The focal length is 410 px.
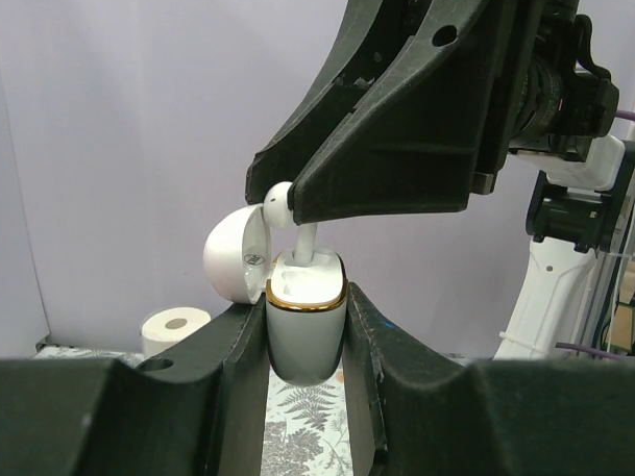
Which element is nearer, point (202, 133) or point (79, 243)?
point (202, 133)

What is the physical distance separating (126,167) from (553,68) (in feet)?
2.181

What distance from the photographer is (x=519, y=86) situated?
0.154 m

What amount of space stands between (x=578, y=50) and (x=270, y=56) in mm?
481

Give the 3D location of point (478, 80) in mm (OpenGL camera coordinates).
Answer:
(56, 55, -142)

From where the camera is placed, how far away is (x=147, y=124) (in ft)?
2.235

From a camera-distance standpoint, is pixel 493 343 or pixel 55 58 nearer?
pixel 55 58

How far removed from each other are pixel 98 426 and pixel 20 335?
0.917 metres

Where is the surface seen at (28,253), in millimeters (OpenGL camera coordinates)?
(-550, -30, -762)

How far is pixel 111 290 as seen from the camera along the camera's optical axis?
79.0 centimetres

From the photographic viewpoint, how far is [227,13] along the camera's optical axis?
61.9cm

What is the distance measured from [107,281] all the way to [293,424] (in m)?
0.453

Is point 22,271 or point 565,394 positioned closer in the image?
point 565,394

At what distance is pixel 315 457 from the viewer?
557 mm

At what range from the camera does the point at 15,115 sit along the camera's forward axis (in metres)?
0.691

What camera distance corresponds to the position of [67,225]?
751mm

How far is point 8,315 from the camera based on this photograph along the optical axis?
2.377 ft
